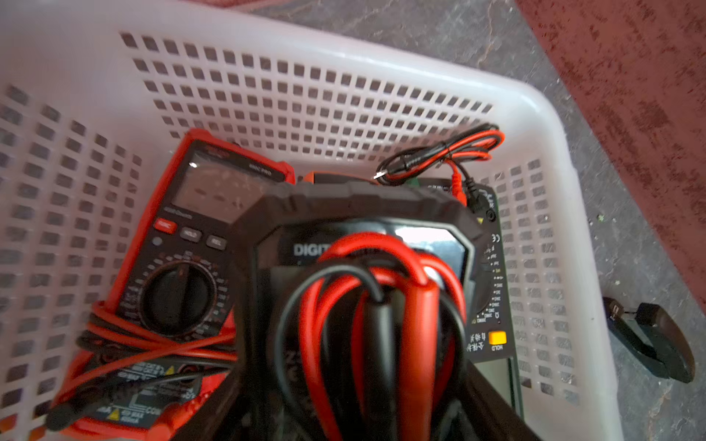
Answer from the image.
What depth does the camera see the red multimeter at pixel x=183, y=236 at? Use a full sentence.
The distance from the camera to the red multimeter at pixel x=183, y=236 comes out to 15.4 centimetres.

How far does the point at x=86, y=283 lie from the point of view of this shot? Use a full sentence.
The point at x=86, y=283 has a depth from the camera of 15.3 centimetres.

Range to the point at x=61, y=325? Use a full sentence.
In this image, the depth of the point at x=61, y=325 is roughly 14.0 centimetres.

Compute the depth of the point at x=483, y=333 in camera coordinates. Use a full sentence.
Looking through the camera, the point at x=483, y=333 is about 16.6 centimetres away.

